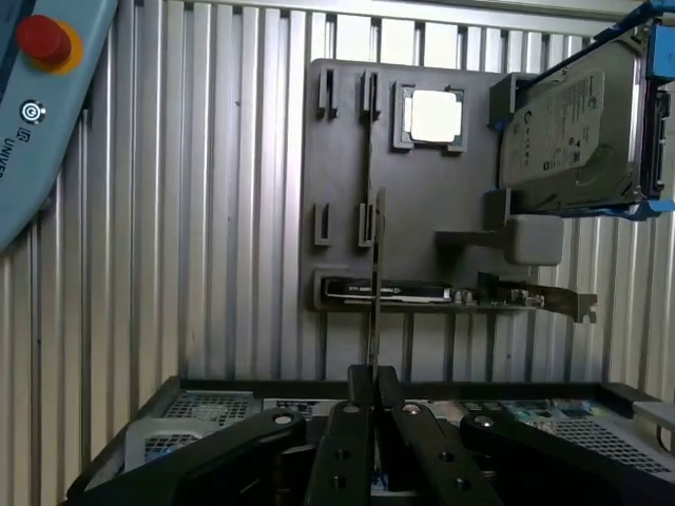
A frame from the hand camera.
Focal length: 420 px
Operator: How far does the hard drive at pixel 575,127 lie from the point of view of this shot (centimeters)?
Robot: 27.2cm.
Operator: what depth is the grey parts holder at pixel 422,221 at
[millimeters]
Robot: 367mm.
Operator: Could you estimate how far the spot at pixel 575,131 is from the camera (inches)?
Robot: 10.7in.
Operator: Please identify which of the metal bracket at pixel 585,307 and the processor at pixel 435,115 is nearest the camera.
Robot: The metal bracket.
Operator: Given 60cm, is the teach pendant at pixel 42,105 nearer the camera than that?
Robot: Yes.
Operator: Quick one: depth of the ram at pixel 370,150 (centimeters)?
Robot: 35.3cm.
